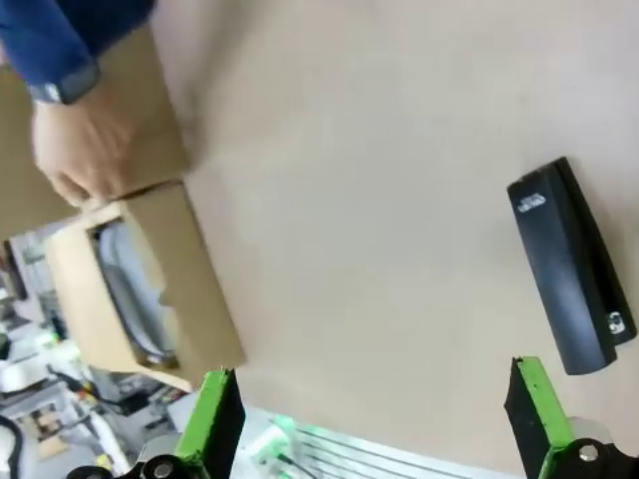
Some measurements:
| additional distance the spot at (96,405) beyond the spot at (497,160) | 182.7 cm. |
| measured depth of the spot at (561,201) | 23.9 cm. |
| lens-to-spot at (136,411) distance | 210.6 cm. |
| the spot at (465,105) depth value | 29.2 cm. |
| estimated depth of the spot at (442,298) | 35.5 cm. |
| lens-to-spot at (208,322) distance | 56.9 cm. |
